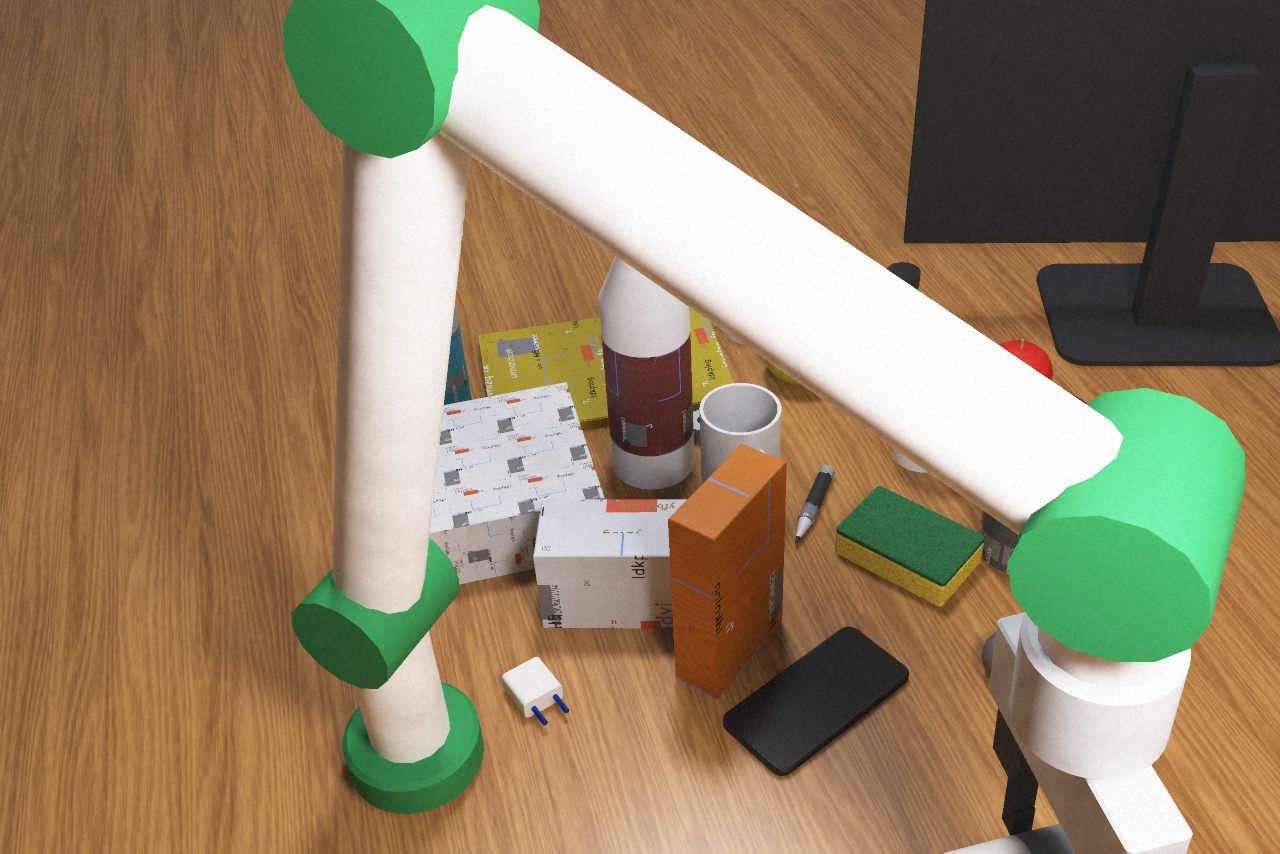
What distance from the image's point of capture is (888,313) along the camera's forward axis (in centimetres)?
52.4

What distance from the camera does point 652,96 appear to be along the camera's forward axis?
5.884ft

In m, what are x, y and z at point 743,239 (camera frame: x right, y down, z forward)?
(0.041, -0.074, 0.527)

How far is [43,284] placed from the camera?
1.513m

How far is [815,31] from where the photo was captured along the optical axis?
1.924 metres

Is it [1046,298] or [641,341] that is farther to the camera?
[1046,298]

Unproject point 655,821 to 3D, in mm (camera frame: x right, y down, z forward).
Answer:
(11, 279, 941)

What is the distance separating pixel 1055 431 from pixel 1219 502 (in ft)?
0.224

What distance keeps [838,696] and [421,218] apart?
55.5 cm

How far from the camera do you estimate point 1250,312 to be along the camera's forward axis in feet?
4.410

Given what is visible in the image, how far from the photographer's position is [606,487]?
1208 millimetres

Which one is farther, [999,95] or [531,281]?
[531,281]

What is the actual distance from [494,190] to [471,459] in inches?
22.62

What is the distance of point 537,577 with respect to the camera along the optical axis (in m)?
1.044

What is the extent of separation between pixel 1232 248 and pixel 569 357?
736mm

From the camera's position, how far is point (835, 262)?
1.736 ft

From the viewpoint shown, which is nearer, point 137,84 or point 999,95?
point 999,95
